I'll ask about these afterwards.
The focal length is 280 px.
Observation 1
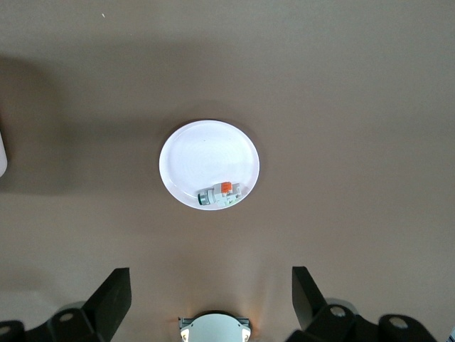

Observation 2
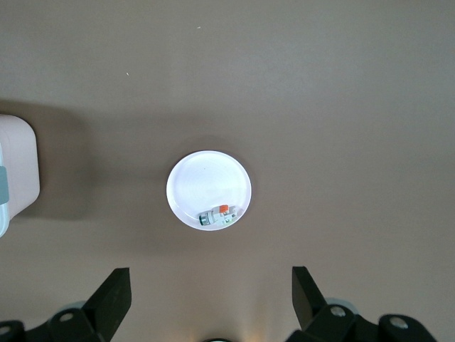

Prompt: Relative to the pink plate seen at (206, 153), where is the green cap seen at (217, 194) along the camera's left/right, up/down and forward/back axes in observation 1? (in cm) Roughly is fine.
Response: Right: 2 cm / down: 8 cm / forward: 1 cm.

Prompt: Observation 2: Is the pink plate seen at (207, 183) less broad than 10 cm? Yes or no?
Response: No.

